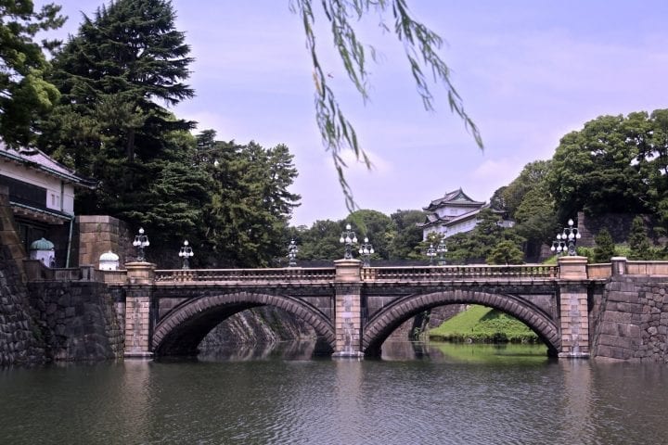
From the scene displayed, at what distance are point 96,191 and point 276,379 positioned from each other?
75.5 ft

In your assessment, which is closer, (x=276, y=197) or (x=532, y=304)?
(x=532, y=304)

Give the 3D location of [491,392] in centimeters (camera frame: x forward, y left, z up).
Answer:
(2959, -552, -597)

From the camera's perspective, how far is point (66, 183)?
161ft

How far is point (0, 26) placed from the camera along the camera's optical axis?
30297 millimetres

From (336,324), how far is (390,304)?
2926 millimetres

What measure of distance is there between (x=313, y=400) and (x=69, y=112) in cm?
2986

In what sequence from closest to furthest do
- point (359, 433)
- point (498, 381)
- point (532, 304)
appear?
point (359, 433) → point (498, 381) → point (532, 304)

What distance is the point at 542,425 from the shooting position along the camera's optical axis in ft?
74.0

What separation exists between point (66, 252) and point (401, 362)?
20580 mm

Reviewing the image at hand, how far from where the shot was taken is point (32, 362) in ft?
123

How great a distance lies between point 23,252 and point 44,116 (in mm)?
9832

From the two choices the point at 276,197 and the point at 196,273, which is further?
the point at 276,197

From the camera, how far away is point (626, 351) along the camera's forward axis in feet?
125

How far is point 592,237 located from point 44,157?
4434cm

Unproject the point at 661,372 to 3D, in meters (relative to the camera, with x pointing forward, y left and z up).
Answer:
(34.06, -13.24, -6.05)

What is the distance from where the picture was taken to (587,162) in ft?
224

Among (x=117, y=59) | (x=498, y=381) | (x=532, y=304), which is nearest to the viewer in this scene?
(x=498, y=381)

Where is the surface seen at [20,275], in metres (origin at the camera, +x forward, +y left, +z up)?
(39.47, 14.65, -2.50)

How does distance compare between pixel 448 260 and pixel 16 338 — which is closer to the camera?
pixel 16 338

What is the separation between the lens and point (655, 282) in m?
38.7

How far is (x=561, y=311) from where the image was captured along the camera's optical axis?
40.8 metres

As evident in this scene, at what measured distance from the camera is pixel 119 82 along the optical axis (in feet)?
175
